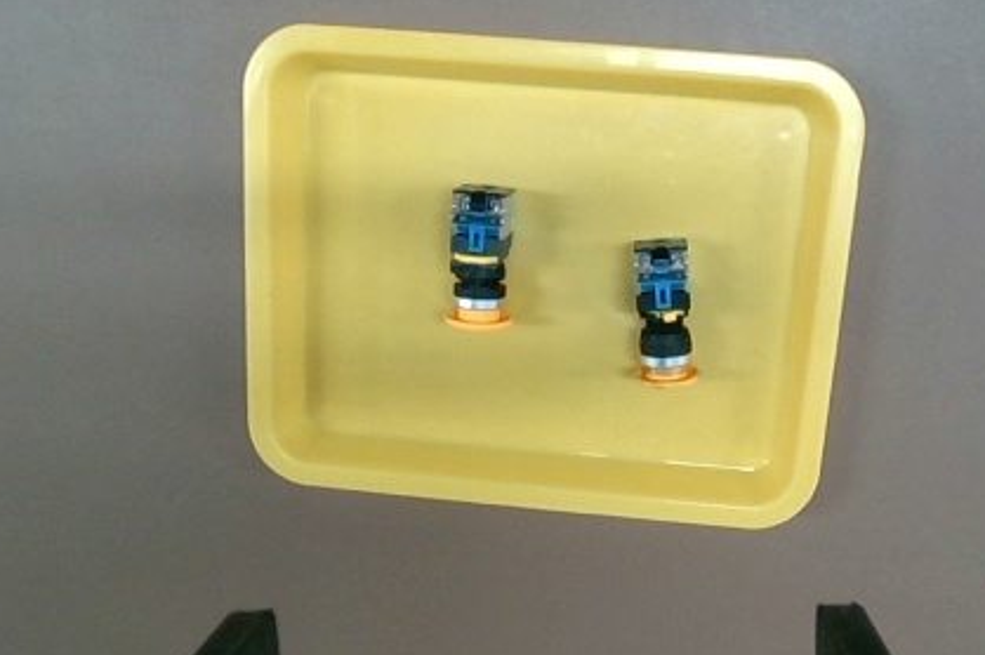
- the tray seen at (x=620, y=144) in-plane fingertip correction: 0.8 inches to the right and 4.0 inches up.
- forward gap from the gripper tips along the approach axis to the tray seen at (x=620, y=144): 14.2 inches.
